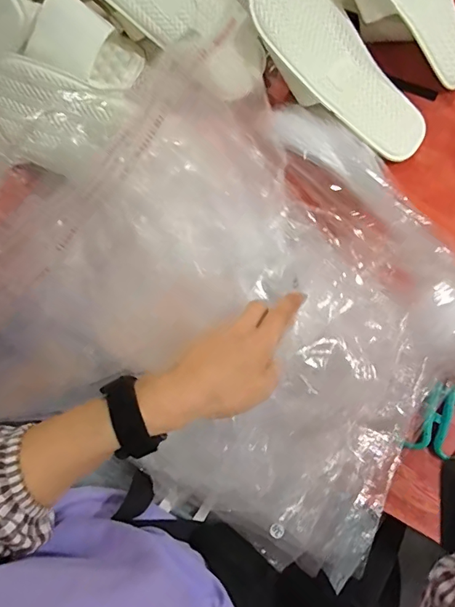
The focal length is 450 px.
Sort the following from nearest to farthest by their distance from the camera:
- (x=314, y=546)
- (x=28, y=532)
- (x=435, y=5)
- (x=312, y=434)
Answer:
1. (x=28, y=532)
2. (x=314, y=546)
3. (x=312, y=434)
4. (x=435, y=5)

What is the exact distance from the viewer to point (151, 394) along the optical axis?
34.9 cm

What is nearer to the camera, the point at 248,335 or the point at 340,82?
the point at 248,335

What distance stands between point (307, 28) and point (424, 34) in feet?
0.476

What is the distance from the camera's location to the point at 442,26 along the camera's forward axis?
0.548 m

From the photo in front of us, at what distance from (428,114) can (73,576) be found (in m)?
0.623

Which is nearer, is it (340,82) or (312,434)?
(312,434)

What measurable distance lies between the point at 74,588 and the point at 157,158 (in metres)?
0.368

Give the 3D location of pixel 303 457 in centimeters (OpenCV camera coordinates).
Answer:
(8.5, 16.5, 47.2)

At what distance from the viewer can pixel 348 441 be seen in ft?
1.503

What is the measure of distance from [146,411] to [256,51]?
0.474m

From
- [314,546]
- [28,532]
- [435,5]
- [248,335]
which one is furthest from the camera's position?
[435,5]

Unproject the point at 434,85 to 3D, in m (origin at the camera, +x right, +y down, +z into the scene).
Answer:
(0.284, -0.291, 0.586)

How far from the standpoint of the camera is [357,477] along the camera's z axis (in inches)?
17.48

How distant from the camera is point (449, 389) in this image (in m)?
0.471

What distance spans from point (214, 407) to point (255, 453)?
9.7cm

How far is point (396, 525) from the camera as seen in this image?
1.750 feet

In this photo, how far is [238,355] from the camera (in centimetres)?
37.1

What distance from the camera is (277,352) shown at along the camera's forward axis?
394mm

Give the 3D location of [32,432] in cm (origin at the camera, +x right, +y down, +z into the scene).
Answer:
(-13.4, 9.2, 34.0)

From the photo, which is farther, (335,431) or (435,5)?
(435,5)

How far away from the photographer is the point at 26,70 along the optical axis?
1.776 feet

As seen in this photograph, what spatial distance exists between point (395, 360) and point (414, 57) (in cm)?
41.3
